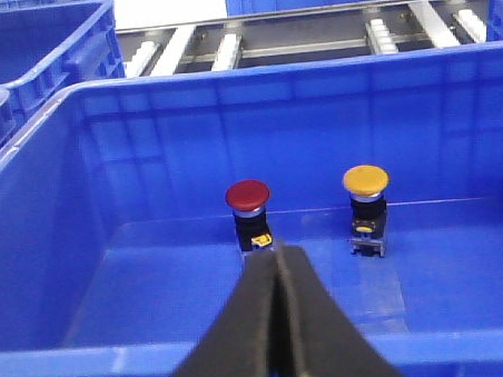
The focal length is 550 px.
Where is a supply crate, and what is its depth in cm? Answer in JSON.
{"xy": [32, 52], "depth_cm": 84.4}
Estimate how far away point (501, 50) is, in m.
0.47
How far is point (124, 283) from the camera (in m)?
0.50
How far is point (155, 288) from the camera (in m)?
0.50
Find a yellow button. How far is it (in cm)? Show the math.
Location: (366, 180)
Endpoints: (343, 180), (388, 180)
Apparent span = 388 - 343 = 45 px
Real span: about 3.8 cm
Depth = focal length * real span / apparent span = 550 * 3.8 / 45 = 46.4 cm
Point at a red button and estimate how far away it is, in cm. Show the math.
Location: (248, 195)
Endpoints: (226, 195), (269, 195)
Apparent span = 269 - 226 = 43 px
Real span: about 3.8 cm
Depth = focal length * real span / apparent span = 550 * 3.8 / 43 = 48.6 cm
